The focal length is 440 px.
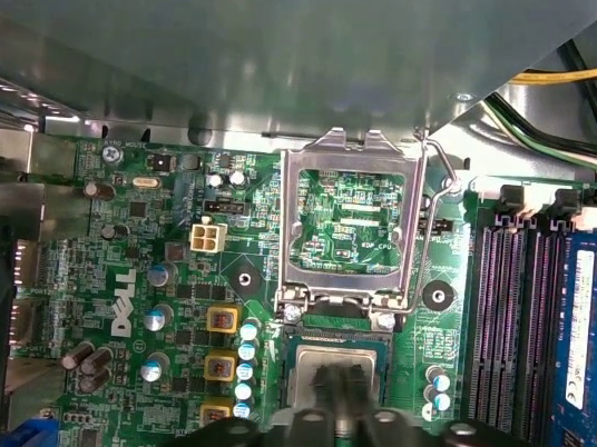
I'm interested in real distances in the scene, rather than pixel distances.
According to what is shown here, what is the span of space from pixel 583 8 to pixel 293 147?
0.418 feet

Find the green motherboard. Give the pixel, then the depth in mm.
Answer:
(127, 274), 175 mm

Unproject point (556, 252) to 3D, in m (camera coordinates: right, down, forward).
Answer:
(0.097, 0.011, 0.161)

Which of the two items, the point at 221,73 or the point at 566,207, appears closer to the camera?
the point at 221,73

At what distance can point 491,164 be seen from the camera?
0.580ft

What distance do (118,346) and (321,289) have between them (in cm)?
8.3

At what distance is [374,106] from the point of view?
11.9 cm

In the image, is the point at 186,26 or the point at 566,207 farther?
the point at 566,207

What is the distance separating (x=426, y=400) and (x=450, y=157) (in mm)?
98

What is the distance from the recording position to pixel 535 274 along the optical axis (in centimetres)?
16.3

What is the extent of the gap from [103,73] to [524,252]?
0.155m

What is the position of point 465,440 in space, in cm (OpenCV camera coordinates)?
(3.7, 4.8, 9.6)

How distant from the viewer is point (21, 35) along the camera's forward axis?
91 mm

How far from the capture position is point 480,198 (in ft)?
0.554

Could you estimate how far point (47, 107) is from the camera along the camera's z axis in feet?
0.537

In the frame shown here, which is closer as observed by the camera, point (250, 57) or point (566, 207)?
point (250, 57)

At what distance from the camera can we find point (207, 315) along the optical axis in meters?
0.167

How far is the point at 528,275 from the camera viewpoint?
16.5 cm

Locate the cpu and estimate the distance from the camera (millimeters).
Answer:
(339,356), 166 millimeters
